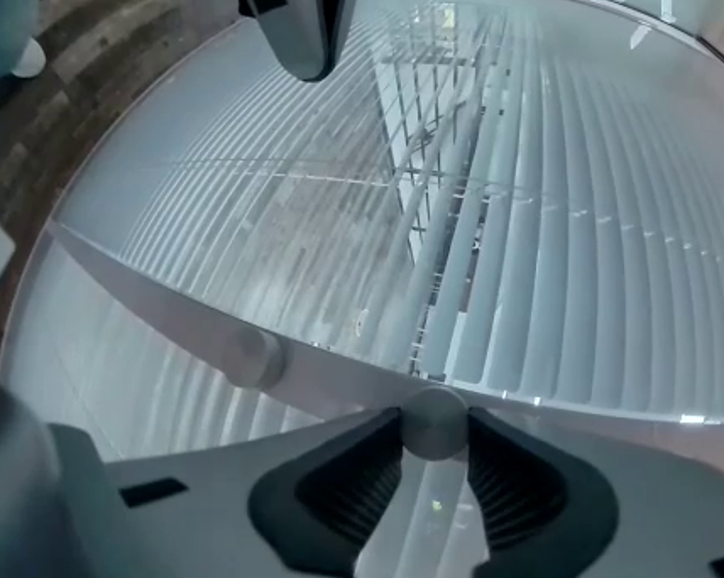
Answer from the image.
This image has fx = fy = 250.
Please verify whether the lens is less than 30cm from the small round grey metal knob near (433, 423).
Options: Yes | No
Yes
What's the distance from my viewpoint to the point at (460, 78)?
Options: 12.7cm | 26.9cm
26.9cm
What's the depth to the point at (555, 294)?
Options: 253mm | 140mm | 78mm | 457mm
140mm
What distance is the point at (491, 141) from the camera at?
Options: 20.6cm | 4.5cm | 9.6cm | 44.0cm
20.6cm
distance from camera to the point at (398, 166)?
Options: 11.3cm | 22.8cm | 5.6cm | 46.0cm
22.8cm
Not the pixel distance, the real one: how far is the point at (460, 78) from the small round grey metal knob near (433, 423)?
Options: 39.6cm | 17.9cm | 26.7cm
39.6cm
